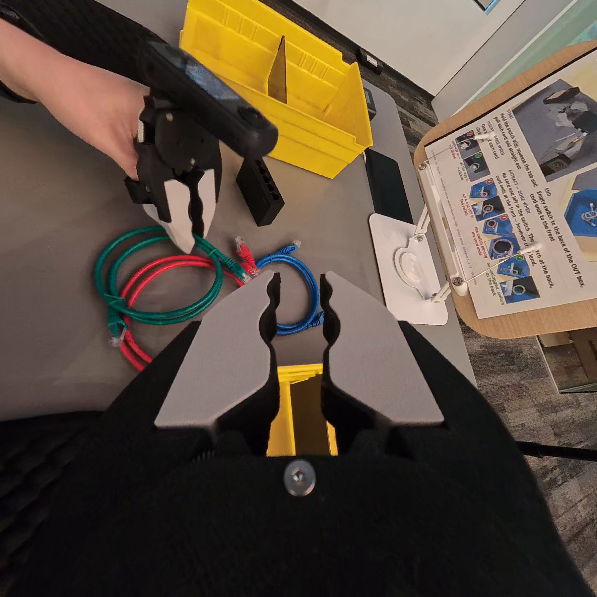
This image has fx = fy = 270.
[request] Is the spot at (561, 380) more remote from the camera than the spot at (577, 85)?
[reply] Yep.
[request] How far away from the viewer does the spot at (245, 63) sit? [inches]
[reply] 18.8 inches.
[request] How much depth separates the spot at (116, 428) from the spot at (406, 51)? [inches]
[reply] 97.1 inches.
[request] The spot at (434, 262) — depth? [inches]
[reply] 22.9 inches.
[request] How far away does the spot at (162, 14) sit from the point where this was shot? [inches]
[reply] 17.6 inches.
